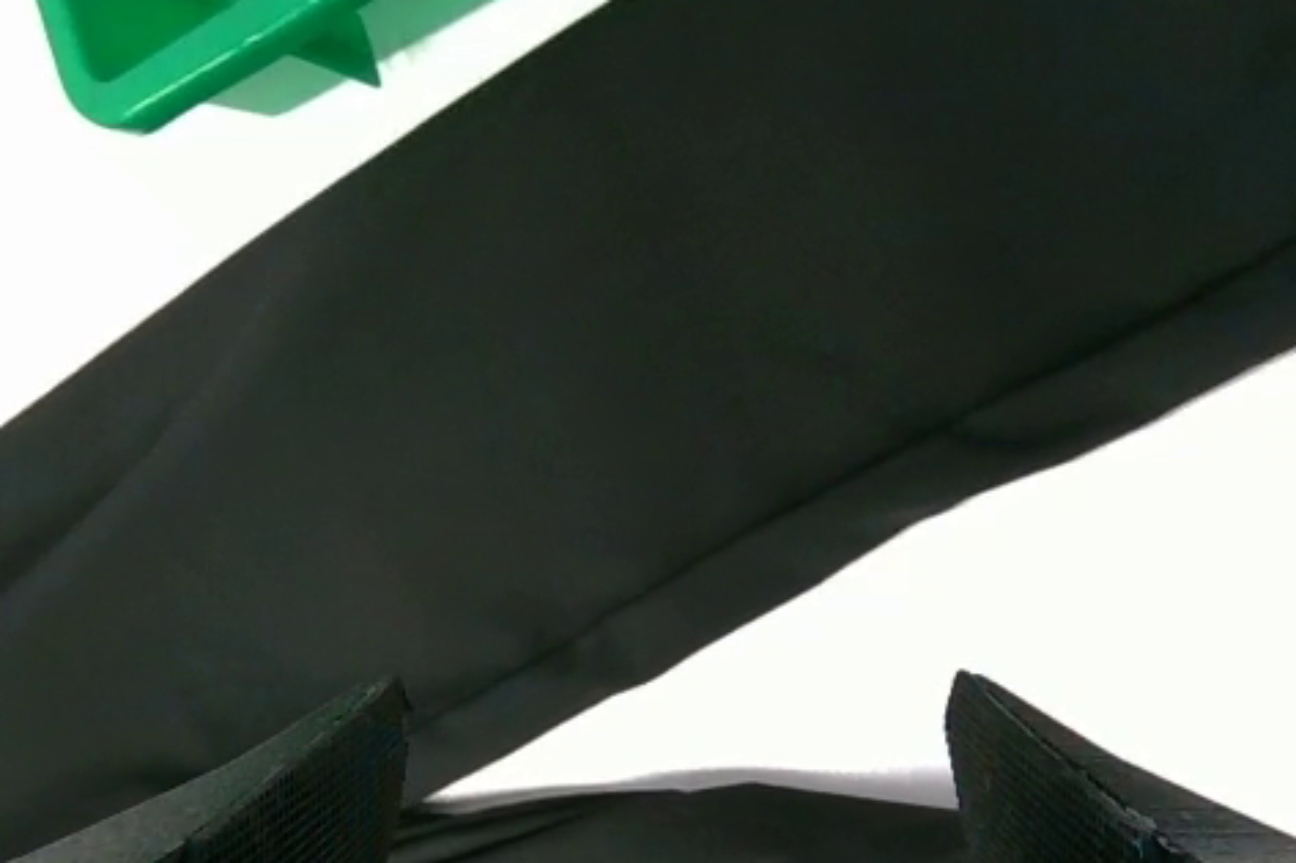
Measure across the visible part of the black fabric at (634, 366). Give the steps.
Real size ≈ 16.6 cm
Endpoints: (491, 82), (758, 613)
Size in the image = √((758 - 491)² + (613 - 82)²) = 594 px
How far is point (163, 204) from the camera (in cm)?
35.0
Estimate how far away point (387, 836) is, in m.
0.142
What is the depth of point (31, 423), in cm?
38.2
